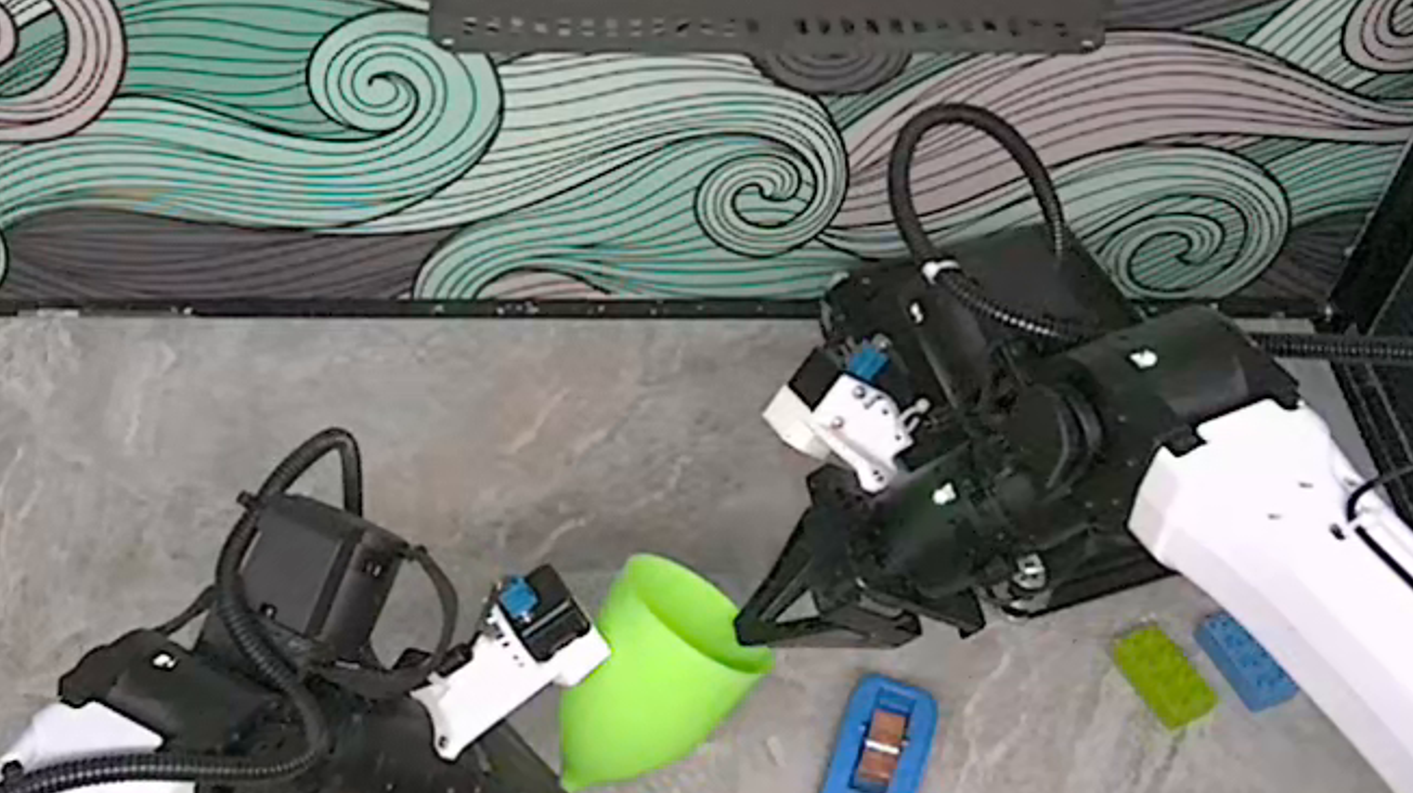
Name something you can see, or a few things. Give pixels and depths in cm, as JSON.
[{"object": "blue tape dispenser", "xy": [874, 768], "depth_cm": 93.6}]
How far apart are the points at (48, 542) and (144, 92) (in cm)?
33.1
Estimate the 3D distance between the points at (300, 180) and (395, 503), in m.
0.267
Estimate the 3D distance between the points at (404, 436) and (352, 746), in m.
0.487
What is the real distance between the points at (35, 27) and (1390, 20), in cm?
93.9
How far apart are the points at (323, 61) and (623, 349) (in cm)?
31.3
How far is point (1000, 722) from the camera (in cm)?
100.4
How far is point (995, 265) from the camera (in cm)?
65.9
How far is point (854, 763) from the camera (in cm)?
94.1
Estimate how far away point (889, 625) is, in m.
0.715
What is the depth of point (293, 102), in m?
1.148
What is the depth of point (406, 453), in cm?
114.9
